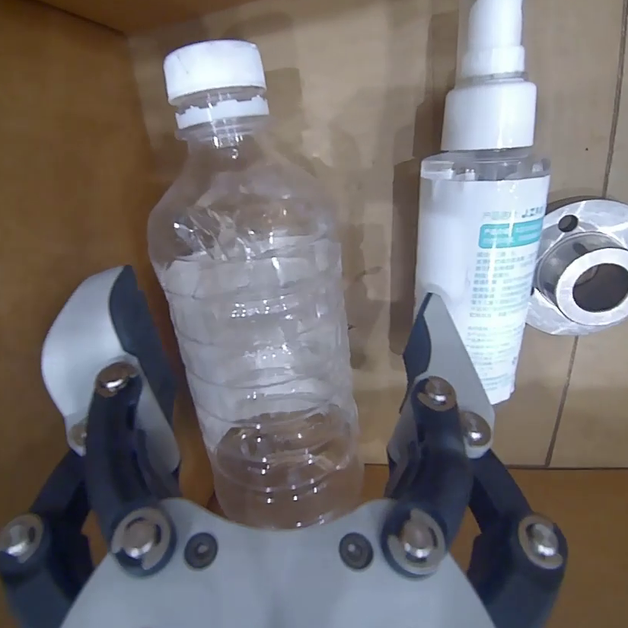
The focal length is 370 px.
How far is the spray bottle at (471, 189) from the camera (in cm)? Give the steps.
Physical size ≈ 3.8 cm
Opposite edges: (421, 183), (546, 200)
Size in pixels = sqrt((546 - 421)^2 + (200 - 183)^2) = 126 px
Distance = focal length * physical size / size in pixels = 370 * 3.8 / 126 = 11.2 cm
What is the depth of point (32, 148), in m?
0.11
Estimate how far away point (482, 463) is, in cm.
8.5
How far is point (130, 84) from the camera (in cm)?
14.8
